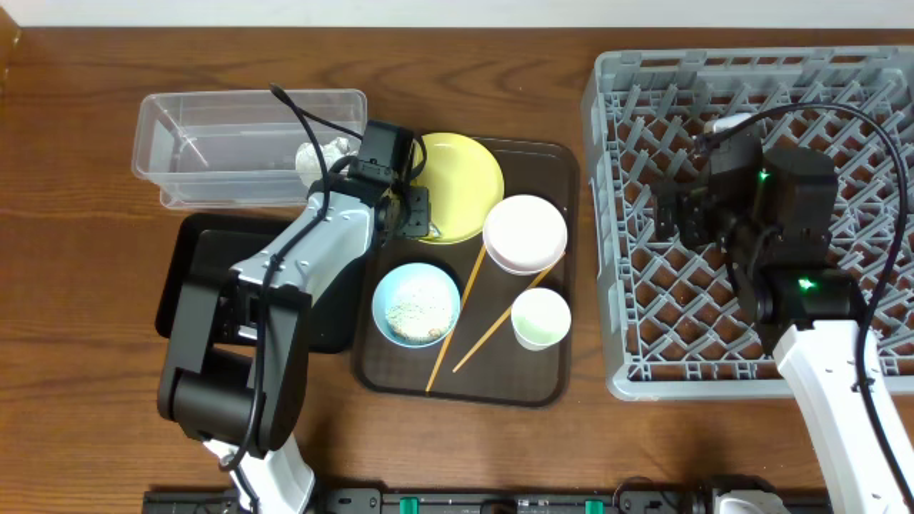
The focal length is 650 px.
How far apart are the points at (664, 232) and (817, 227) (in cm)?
18.5
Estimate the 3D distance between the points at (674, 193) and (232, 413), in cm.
48.0
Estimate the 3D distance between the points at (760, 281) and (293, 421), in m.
0.404
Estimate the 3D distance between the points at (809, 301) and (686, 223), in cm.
18.2
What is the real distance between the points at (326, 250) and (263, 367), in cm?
12.8
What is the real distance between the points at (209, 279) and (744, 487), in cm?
57.1
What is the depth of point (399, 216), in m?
0.786
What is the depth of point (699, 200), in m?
0.668
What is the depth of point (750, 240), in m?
0.605
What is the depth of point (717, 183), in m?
0.670
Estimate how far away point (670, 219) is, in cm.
70.2
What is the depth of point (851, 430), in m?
0.456
